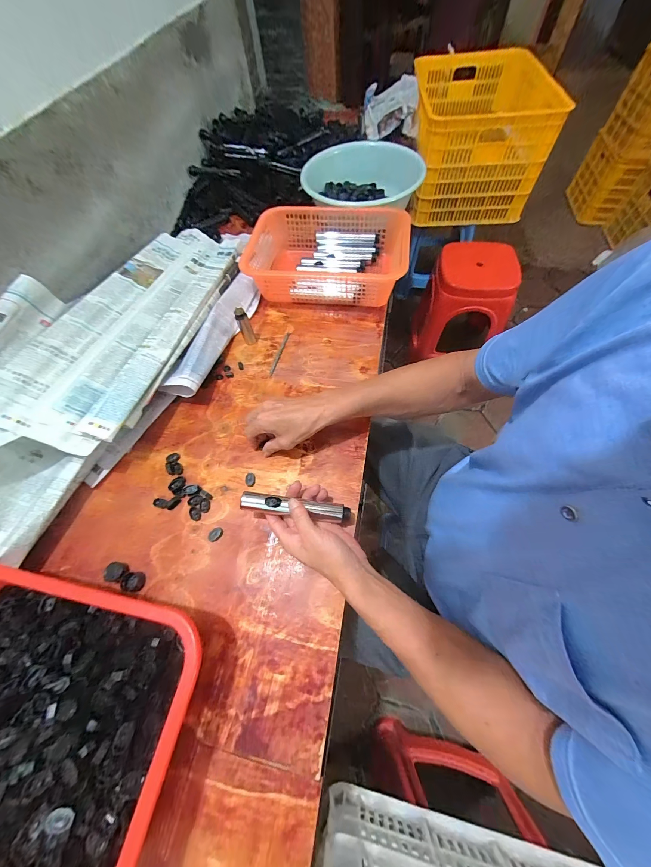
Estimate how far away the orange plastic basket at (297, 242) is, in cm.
65.3
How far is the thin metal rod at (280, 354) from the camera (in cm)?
58.2
